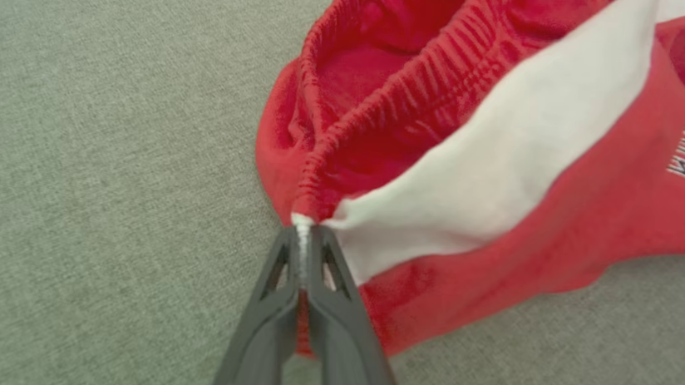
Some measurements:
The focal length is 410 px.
The z-distance from the camera to point [57, 2] is 18 cm.
The z-distance from the camera to point [579, 154] is 10 cm.
The z-distance from the camera to point [136, 345] is 10 cm.
The z-distance from the camera to point [520, 374] is 13 cm.
The z-distance from the camera to point [36, 120] is 14 cm.
